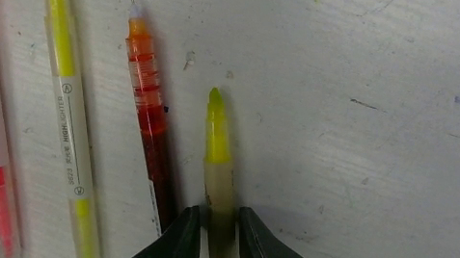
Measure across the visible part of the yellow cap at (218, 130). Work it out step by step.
Physical span ≈ 2.6 cm
Endpoints: (218, 90), (218, 162)
Apparent span = 162 - 90 = 72 px
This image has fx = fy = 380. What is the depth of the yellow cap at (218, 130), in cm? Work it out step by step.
Distance from the camera = focal length · physical span / apparent span = 380 · 2.6 / 72 = 13.7 cm
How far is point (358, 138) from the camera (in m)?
0.137
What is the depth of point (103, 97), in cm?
14.1
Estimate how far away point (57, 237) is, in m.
0.165
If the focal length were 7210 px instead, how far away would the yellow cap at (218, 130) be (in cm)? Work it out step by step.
Distance from the camera = focal length · physical span / apparent span = 7210 · 2.6 / 72 = 260.4 cm
